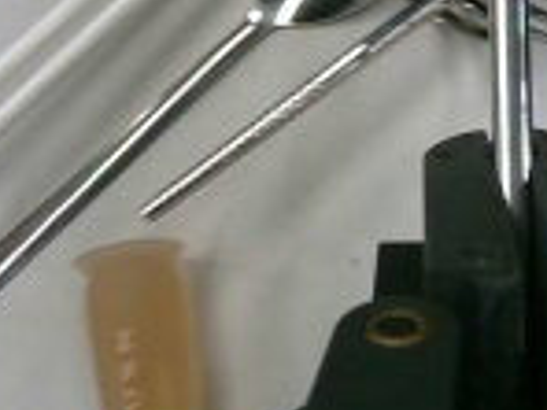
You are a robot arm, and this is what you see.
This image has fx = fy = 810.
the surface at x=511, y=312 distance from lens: 7.8 centimetres
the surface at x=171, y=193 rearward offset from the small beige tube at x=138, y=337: 2.4 centimetres
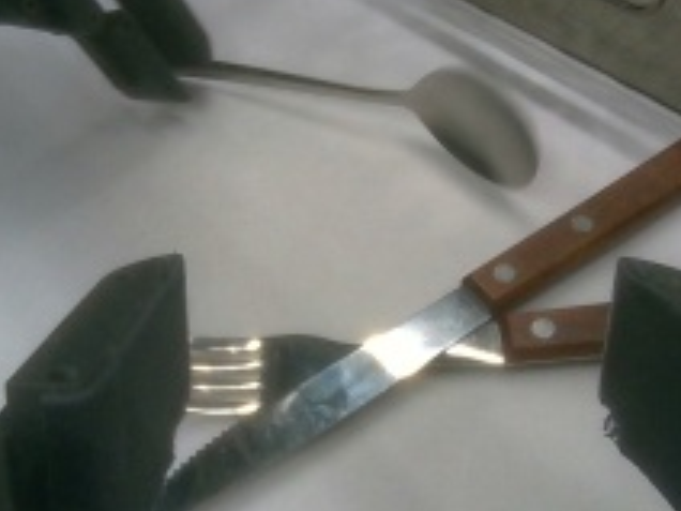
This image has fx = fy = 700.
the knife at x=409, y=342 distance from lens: 18.8 centimetres
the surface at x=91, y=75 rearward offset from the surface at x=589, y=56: 4.8 centimetres
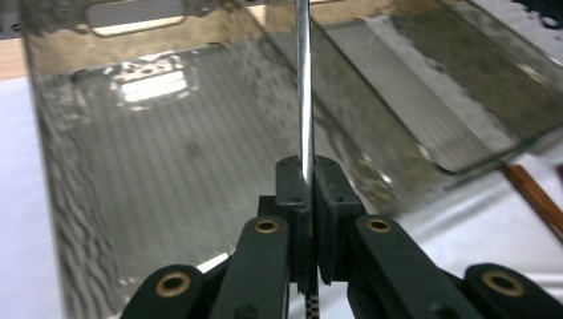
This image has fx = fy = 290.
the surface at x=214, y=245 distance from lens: 20.0 centimetres
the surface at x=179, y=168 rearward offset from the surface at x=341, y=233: 15.1 centimetres
